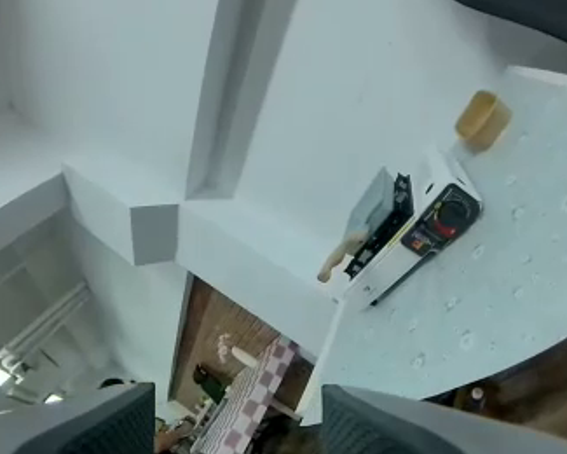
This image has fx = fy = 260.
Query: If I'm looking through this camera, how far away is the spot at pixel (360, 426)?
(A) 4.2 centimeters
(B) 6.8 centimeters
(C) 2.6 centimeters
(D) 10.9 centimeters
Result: (B)
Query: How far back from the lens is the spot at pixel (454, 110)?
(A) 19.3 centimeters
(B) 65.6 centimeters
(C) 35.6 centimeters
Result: (B)
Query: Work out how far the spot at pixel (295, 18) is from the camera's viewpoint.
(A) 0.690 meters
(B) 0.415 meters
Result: (A)
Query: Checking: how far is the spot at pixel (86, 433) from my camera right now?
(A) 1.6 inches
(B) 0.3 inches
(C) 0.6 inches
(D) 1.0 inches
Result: (A)
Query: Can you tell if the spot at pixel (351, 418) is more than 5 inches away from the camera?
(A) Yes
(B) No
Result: (B)
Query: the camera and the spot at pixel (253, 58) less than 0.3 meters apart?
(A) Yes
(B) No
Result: (B)
